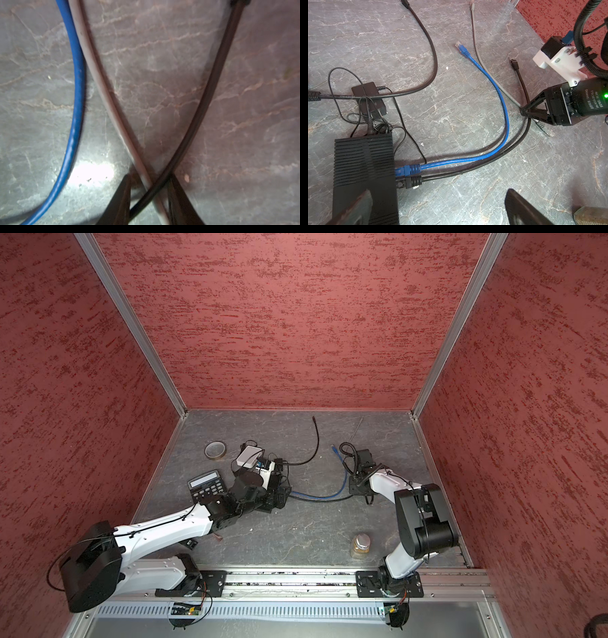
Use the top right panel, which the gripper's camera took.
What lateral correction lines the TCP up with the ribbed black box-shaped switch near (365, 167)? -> Probably 8.7 cm to the left.
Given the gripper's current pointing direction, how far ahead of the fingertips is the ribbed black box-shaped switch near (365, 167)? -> Close to 6.4 cm.
